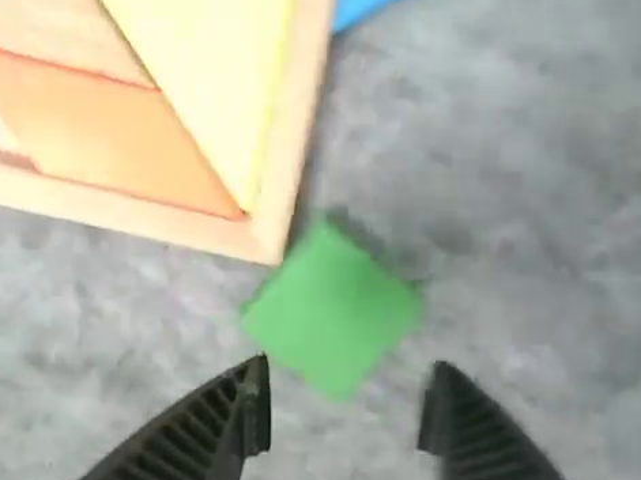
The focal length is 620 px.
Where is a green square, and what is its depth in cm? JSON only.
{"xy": [332, 312], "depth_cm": 16.0}
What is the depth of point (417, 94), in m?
0.152
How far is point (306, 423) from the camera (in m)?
0.186
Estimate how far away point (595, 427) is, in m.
0.179
